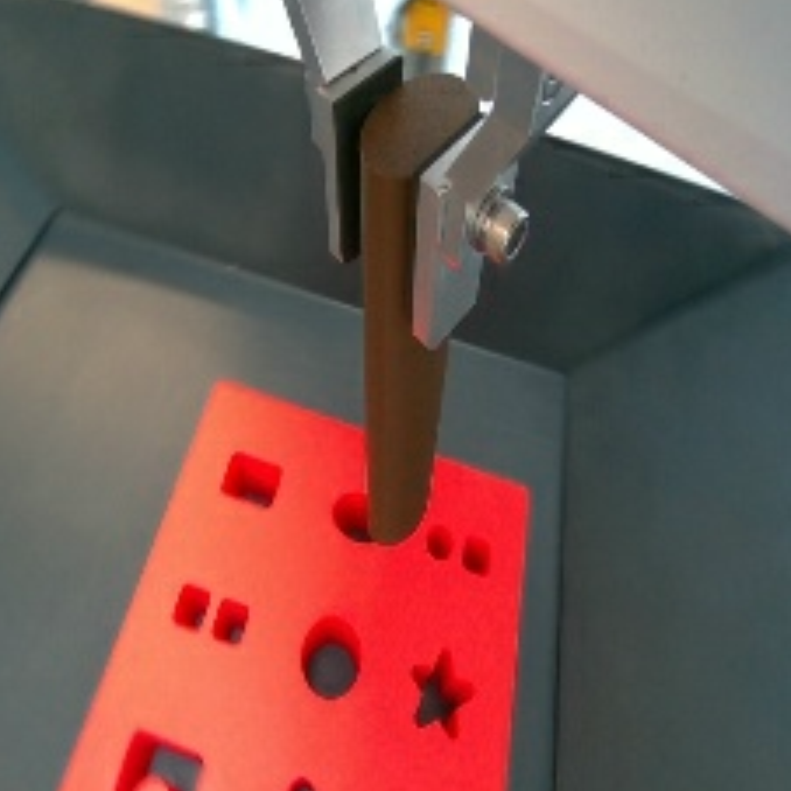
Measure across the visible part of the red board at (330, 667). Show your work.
Actual size ≈ 22.5 cm
Edges: (134, 598), (510, 731)
Apparent size = √((510 − 134)² + (731 − 598)²) = 399 px
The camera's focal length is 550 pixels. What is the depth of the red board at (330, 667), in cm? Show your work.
Depth = focal length × actual size ÷ apparent size = 550 × 22.5 ÷ 399 = 31.0 cm
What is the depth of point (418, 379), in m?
0.165
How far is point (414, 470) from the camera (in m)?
0.200
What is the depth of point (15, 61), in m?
0.415
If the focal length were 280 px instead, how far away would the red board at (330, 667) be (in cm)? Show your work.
Depth = focal length × actual size ÷ apparent size = 280 × 22.5 ÷ 399 = 15.8 cm
